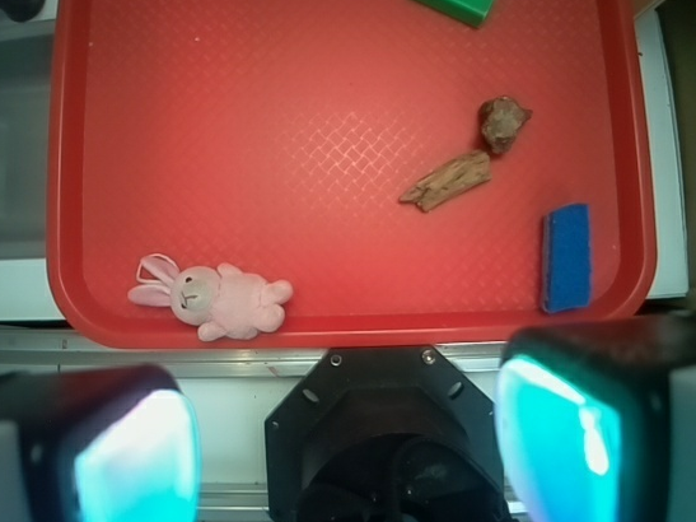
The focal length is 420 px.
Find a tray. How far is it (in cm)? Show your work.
Location: (345, 108)
Edges: (50, 139), (645, 139)
Apparent span = 645 - 50 = 595 px
Physical span ≈ 40.9 cm
Depth = focal length · physical span / apparent span = 420 · 40.9 / 595 = 28.9 cm
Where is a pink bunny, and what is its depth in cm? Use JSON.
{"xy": [211, 297], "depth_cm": 25.2}
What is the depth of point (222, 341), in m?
0.26
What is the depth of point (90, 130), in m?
0.29
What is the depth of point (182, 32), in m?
0.29
